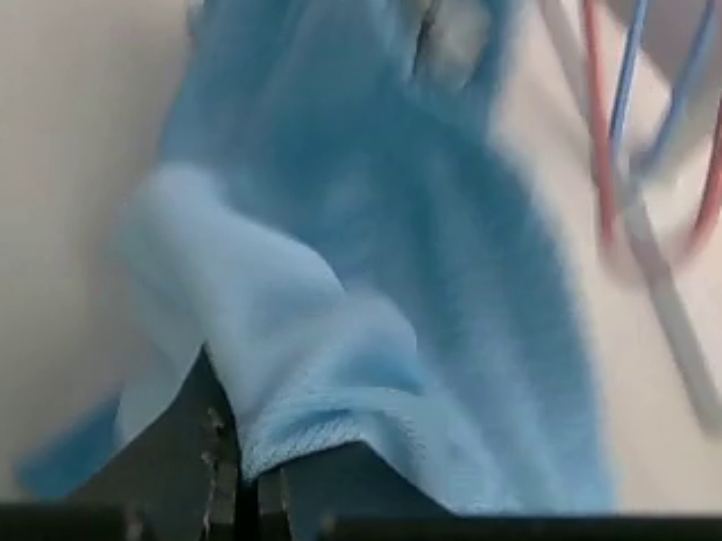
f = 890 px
Please estimate how far the surface at column 675, row 1 lies from the surface at column 145, row 53. [meters]
Answer:
Roughly 0.468 m.
In this photo, does the surface at column 675, row 1 lie less than 0.35 m from the point the shot was taken from? Reply YES or NO.
Answer:
NO.
Seen from the camera, which is farther off, the surface at column 675, row 268 or the surface at column 46, row 306?
Answer:
The surface at column 675, row 268.
From the camera, how far is the surface at column 37, row 232? [meters]
Answer:
Roughly 0.455 m.
I need the actual distance from the surface at column 46, row 306 to the surface at column 675, row 268, not the on-screen one. [meters]
Answer:
Roughly 0.405 m.
Please tell me the depth of the surface at column 55, row 265 as seen from the camera. [meters]
Answer:
Roughly 0.450 m.
From the camera, how far is the surface at column 643, row 401? [meters]
Answer:
Roughly 0.565 m.
distance from camera to the surface at column 145, row 53? [meters]
Answer:
Roughly 0.540 m.
